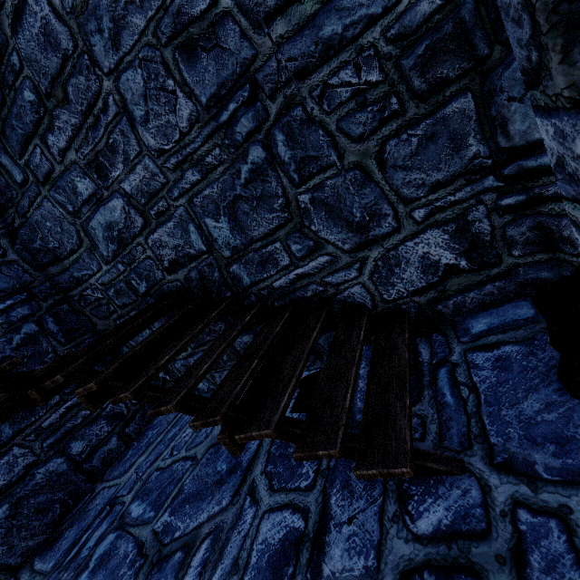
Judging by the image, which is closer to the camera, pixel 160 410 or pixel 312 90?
pixel 160 410

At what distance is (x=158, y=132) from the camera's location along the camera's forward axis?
303cm

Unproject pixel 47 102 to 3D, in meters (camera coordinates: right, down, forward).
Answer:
(-2.77, -2.14, 3.32)

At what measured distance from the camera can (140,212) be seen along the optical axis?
3.57 m

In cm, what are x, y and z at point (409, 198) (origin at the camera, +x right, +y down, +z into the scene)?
(104, -80, 252)

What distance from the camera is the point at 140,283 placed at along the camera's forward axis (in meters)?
4.14

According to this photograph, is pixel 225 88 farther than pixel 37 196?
No

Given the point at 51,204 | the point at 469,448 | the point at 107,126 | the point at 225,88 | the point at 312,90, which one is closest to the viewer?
the point at 469,448

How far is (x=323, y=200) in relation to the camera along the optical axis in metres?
2.78

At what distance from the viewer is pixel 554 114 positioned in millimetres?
1015

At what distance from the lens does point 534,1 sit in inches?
33.0

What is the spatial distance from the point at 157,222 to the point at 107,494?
3.52 m

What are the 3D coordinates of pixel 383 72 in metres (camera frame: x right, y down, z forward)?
(0.71, -1.66, 2.20)

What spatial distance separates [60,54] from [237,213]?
2435 mm

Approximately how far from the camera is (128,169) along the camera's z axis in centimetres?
335

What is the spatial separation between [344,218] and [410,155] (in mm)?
747

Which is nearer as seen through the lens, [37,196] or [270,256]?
[270,256]

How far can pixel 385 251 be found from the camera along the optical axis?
2.79m

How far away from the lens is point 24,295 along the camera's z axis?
14.3 feet

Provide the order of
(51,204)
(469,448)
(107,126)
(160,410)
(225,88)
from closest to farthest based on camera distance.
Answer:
(469,448) < (160,410) < (225,88) < (107,126) < (51,204)

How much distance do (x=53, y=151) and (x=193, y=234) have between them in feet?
6.82

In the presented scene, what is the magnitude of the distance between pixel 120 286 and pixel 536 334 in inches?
192

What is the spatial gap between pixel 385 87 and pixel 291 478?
3.13 metres
